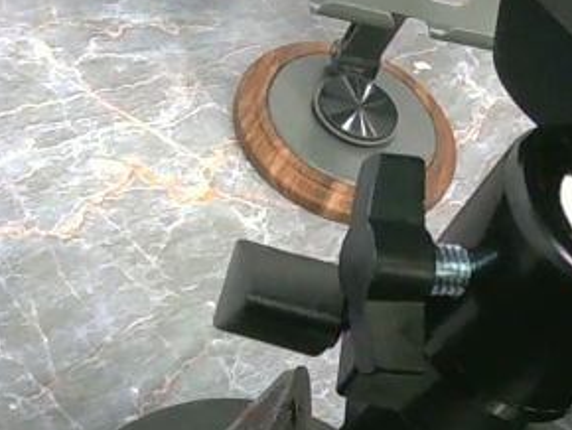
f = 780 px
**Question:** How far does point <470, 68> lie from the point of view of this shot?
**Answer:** roughly 37.3 centimetres

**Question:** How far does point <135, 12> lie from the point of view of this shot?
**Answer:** roughly 33.4 centimetres

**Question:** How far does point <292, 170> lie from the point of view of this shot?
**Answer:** roughly 29.4 centimetres

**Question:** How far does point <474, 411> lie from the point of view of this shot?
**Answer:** roughly 9.9 centimetres

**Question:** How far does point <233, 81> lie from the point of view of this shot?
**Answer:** roughly 32.6 centimetres

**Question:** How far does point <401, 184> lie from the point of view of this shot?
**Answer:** roughly 9.6 centimetres

